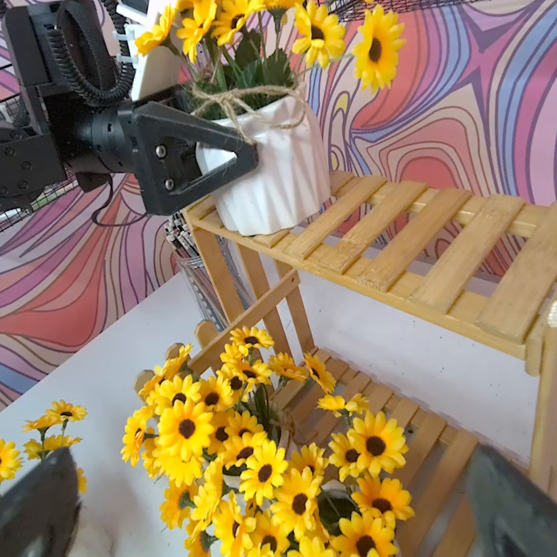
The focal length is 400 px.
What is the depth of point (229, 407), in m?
0.323
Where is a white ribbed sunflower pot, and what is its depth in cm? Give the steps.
Pixel: (273, 198)
Edge pixels: (251, 113), (286, 228)
Apparent span = √((286 − 251)² + (228 − 113)²) = 120 px
True span ≈ 7.9 cm
Distance from the camera = focal length × true span / apparent span = 400 × 7.9 / 120 = 26.3 cm
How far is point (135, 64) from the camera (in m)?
0.296
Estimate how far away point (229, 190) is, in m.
0.286
